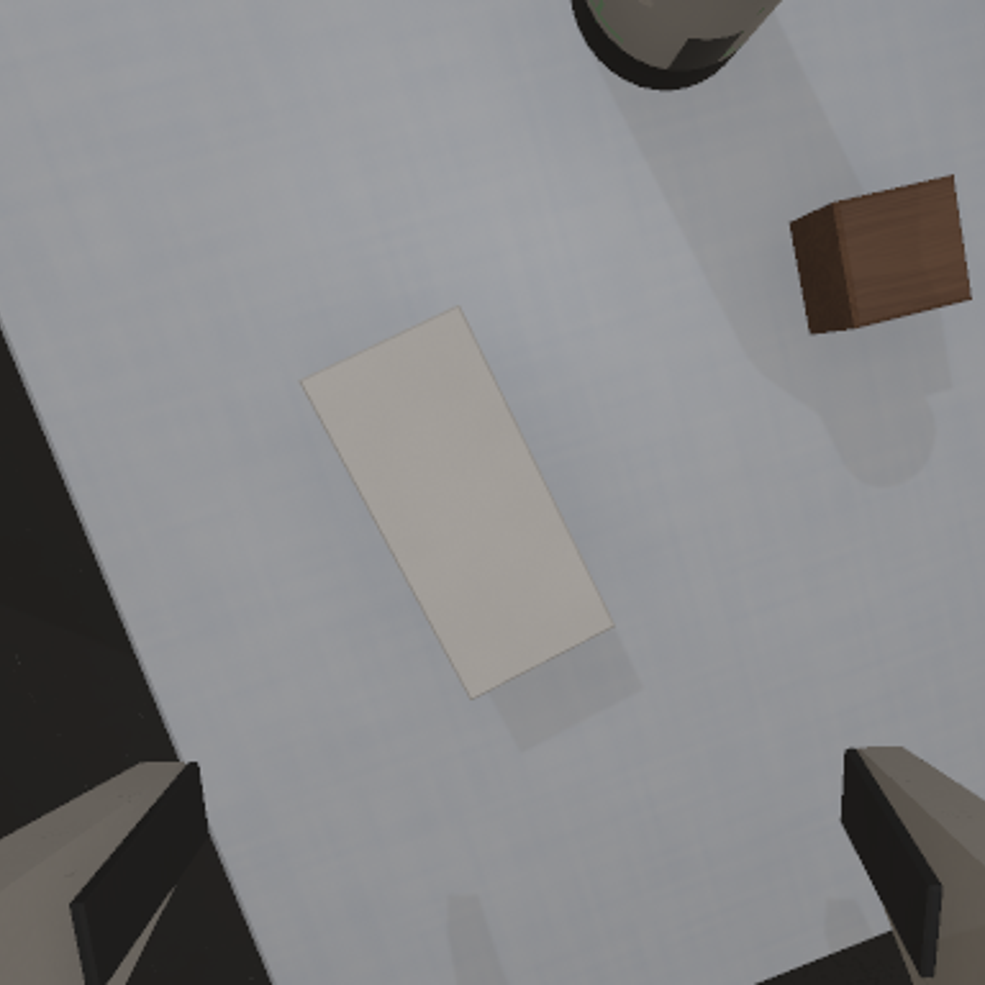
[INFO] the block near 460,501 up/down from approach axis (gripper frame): 3 centimetres up
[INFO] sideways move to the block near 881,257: 9 centimetres right
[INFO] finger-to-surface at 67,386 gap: 17 centimetres
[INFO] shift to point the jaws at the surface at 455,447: 2 centimetres left, 4 centimetres up
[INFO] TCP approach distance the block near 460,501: 8 centimetres
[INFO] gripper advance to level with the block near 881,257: 10 centimetres
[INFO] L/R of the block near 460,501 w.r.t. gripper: left
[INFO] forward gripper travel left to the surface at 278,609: 10 centimetres
